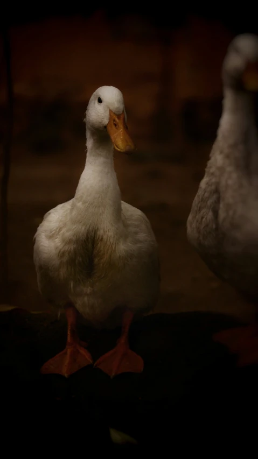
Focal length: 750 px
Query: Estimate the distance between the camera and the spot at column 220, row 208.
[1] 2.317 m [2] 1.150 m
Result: [2] 1.150 m
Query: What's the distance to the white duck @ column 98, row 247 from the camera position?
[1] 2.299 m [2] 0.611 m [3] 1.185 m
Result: [3] 1.185 m
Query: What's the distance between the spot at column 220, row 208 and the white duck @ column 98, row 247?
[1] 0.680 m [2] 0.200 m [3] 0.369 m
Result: [2] 0.200 m
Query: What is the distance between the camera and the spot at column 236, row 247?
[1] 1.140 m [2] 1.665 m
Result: [1] 1.140 m
